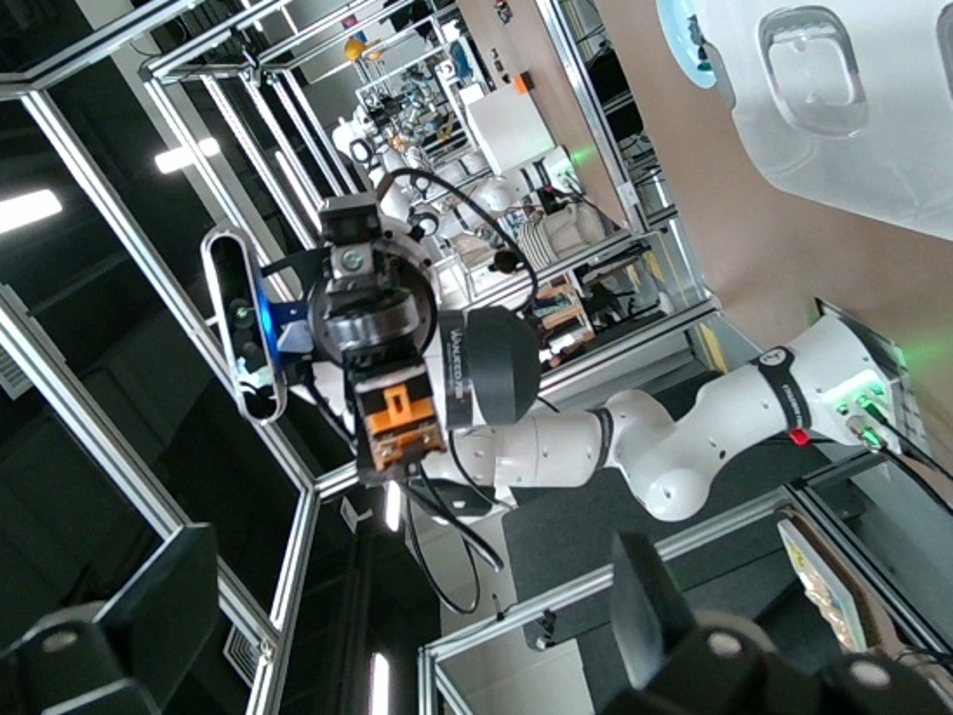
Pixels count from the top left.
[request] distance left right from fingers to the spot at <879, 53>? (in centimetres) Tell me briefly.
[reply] For the spot at <879, 53>: 26.7 cm to the right.
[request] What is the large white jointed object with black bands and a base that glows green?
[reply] A robot arm
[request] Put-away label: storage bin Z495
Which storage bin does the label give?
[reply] Z495
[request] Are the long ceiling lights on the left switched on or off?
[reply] The ceiling lights are switched on.
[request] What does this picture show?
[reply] A tilted view of a robotics lab, with a white robot arm mounted by a brown tabletop, metal framing around it and more robot equipment in the background.
